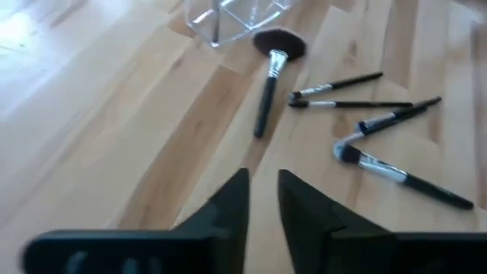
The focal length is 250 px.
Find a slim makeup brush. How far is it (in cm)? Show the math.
Position in the image: (347, 153)
Edges: (333, 147), (467, 209)
Apparent size = √((467 − 333)² + (209 − 147)²) = 148 px
Physical size ≈ 14.6 cm
Distance = focal length × physical size ÷ apparent size = 250 × 14.6 ÷ 148 = 24.7 cm
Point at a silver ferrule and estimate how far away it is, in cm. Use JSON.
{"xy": [278, 56], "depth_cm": 29.9}
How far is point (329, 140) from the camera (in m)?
0.259
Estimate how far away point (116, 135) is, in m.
0.224
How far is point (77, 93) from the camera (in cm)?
23.7
